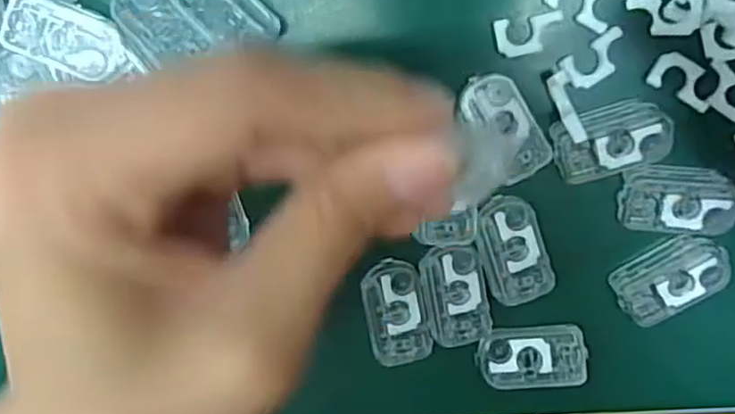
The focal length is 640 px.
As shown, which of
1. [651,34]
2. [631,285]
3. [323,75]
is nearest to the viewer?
[323,75]

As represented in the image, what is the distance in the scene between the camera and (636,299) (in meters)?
0.225

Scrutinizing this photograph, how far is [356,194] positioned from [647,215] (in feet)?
0.440

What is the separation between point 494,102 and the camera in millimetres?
209

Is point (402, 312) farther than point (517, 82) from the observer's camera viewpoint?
Yes

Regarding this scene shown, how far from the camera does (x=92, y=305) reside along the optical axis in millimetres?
107

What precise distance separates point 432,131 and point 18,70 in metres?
0.156

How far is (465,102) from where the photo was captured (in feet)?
0.680

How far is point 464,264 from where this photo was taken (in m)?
0.226

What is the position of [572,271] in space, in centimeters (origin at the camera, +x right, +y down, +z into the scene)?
(7.1, 2.2, 23.0)

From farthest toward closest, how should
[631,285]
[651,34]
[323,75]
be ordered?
[631,285]
[651,34]
[323,75]

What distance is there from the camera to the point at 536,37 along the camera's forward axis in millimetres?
206

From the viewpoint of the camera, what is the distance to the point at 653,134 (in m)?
0.209

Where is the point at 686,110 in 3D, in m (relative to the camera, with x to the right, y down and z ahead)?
(0.103, -0.032, 0.209)

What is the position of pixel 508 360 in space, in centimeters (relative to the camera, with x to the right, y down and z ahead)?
(5.0, 5.3, 23.5)

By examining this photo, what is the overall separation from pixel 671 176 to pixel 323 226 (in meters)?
0.141

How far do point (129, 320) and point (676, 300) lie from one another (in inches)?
7.23

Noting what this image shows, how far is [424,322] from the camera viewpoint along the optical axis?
235 mm

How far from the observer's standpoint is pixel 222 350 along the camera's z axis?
11.4cm

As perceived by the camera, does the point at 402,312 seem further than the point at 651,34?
Yes

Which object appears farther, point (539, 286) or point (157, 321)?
point (539, 286)

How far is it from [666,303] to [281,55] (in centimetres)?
17.6

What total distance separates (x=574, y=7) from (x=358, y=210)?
0.398ft
